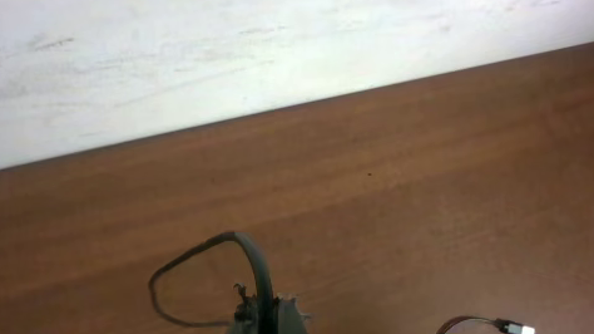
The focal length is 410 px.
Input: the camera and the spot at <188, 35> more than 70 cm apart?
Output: no
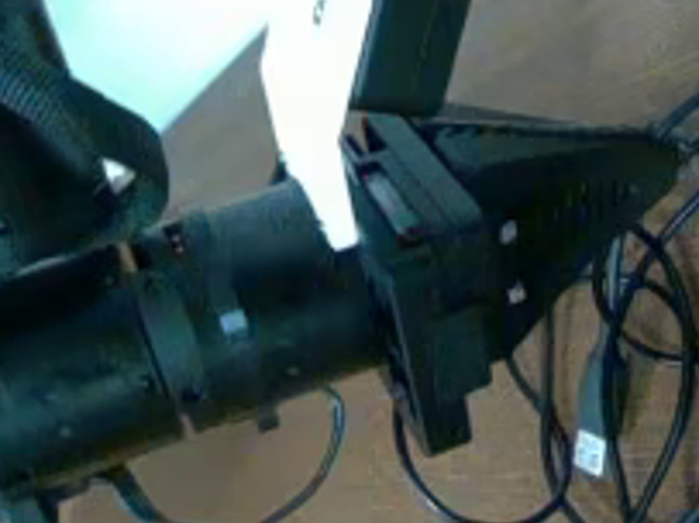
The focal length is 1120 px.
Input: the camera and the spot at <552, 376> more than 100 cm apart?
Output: no
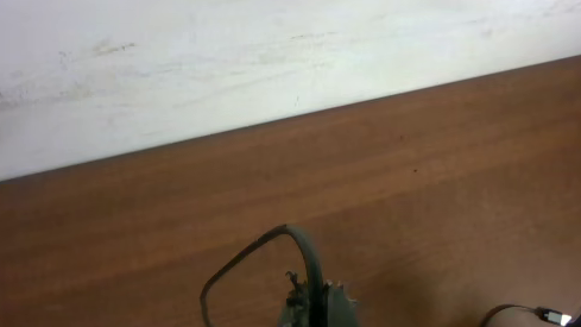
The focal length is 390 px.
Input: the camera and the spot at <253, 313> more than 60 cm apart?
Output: no
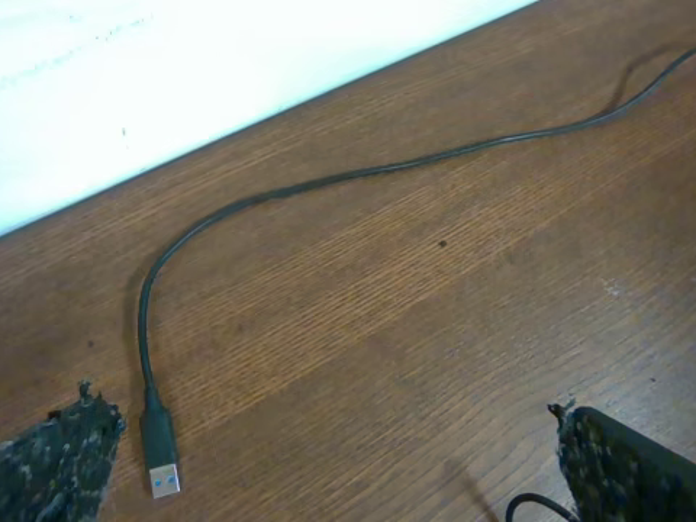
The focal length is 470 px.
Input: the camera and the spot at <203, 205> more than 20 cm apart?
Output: yes
